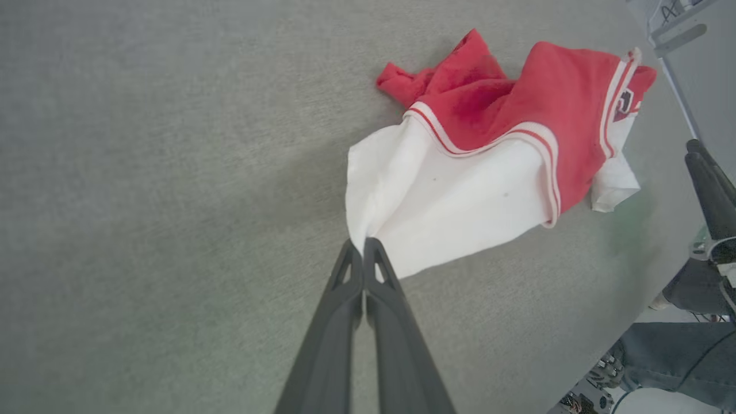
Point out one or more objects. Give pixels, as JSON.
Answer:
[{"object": "garment", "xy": [459, 190]}]

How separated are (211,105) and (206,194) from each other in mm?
71

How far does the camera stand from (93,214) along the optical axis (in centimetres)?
17.4

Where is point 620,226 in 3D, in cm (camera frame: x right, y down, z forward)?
(32.0, 3.2, 34.4)

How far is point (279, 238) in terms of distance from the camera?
0.20 meters

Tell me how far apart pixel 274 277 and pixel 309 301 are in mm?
29

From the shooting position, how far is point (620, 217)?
34.7 cm

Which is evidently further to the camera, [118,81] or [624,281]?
[624,281]

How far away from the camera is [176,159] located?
0.642 feet

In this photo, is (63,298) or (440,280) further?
(440,280)

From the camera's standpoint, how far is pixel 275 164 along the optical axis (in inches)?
8.43

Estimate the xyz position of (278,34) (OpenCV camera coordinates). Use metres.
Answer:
(-0.079, -0.150, 0.251)

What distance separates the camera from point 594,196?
31.6cm

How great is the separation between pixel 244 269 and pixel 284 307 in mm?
37

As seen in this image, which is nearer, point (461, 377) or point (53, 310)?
point (53, 310)

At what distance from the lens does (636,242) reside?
354 mm

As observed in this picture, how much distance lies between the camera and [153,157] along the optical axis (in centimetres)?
19.2

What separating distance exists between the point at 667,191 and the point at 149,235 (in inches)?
25.75
